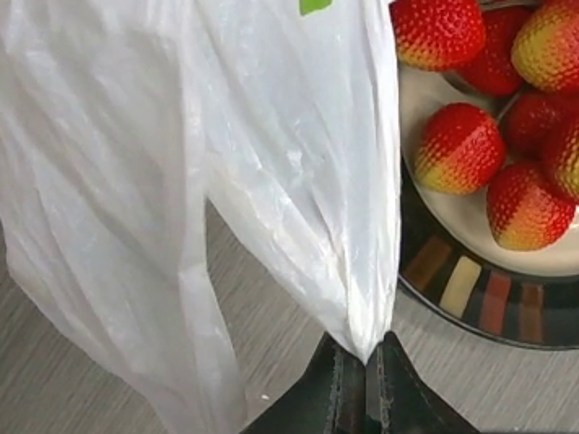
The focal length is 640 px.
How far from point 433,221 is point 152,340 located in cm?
14.8

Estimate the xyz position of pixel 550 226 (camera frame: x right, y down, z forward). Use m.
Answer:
(0.102, 0.004, 0.239)

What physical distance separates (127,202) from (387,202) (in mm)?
65

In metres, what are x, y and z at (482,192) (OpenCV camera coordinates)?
(0.086, -0.011, 0.278)

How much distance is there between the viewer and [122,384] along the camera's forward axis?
27.8 cm

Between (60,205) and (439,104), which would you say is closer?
(60,205)

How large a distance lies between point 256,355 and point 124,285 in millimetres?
130

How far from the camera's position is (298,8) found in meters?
0.123

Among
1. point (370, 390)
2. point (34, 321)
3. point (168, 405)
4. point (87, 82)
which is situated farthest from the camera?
point (34, 321)

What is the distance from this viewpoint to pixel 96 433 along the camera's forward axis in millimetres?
278

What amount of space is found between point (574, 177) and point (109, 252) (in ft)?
0.498

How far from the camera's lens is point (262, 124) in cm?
12.7

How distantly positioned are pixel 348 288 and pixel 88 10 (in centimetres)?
8.0

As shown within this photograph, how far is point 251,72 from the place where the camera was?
0.126 m

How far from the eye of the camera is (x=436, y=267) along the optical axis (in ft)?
0.884

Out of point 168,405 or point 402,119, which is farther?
point 402,119

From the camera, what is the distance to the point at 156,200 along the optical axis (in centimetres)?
15.0

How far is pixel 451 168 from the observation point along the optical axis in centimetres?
24.9

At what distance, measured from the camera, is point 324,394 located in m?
0.101

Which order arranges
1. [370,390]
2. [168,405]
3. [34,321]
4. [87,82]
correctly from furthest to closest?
[34,321]
[168,405]
[87,82]
[370,390]

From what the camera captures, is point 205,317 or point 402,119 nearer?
point 205,317

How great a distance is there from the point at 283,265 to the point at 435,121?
0.153 metres

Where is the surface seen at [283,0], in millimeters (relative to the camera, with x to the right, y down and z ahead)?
(-1, -40, 124)
